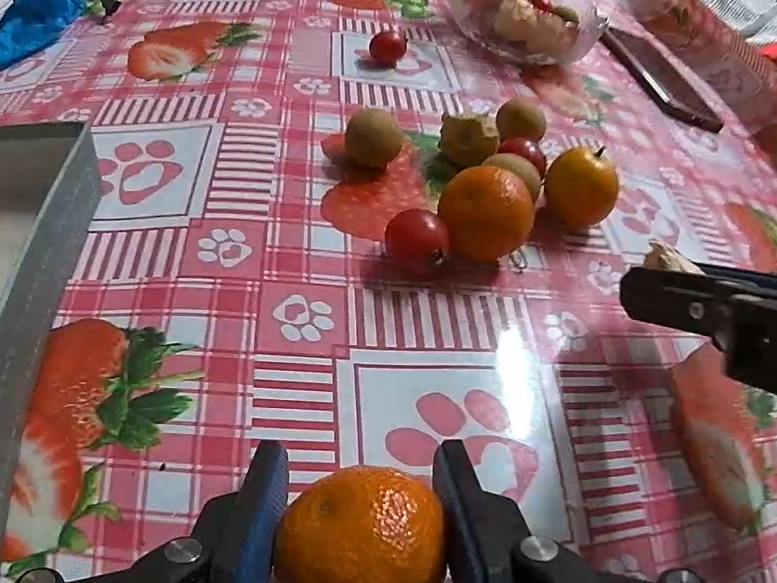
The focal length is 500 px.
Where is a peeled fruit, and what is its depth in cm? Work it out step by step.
Pixel: (372, 138)
Endpoints: (344, 131), (402, 145)
Apparent size = √((402 − 344)² + (145 − 131)²) = 60 px
Physical size ≈ 2.5 cm
Depth = focal length × physical size / apparent size = 500 × 2.5 / 60 = 20.8 cm
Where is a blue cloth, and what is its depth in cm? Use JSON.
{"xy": [40, 14], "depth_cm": 25.4}
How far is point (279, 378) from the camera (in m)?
0.149
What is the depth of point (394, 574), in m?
0.085
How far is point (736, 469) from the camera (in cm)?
15.0
